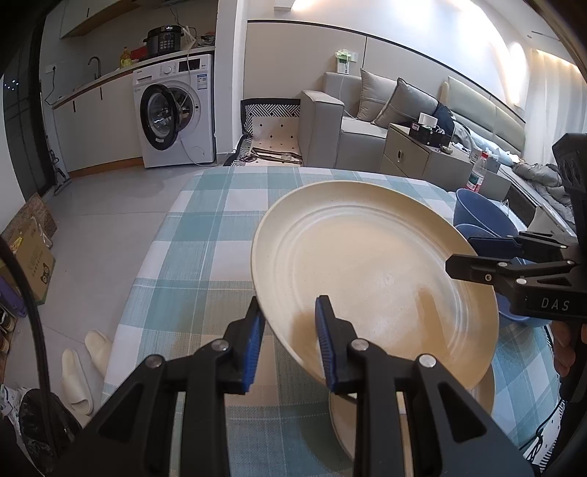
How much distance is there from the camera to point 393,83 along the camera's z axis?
4.449ft

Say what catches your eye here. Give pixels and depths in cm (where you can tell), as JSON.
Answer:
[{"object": "water bottle", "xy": [479, 173]}, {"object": "cream plate", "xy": [371, 272], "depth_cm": 16.3}, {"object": "checked tablecloth", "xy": [206, 242], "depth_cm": 30.9}]

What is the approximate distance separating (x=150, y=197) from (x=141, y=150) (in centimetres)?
50.0

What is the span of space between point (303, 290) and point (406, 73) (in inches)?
93.33

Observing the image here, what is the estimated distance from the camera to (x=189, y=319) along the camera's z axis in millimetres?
220

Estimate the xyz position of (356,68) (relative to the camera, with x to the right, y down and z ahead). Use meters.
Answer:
(0.569, -1.537, 1.475)

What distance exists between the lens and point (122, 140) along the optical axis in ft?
4.423

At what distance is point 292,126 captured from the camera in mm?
1869

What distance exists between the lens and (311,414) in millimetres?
159

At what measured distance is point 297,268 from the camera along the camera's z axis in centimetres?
15.3

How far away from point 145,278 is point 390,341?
0.286 meters

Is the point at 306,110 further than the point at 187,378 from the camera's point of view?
Yes

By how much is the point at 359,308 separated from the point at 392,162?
1.120 m

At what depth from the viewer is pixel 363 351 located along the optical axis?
72 mm

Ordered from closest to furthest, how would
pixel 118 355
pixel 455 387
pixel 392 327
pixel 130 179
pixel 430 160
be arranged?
1. pixel 455 387
2. pixel 392 327
3. pixel 118 355
4. pixel 430 160
5. pixel 130 179

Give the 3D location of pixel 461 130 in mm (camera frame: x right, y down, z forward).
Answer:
(1309, -873, 1195)

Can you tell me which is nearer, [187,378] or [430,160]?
[187,378]

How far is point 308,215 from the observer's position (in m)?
0.184
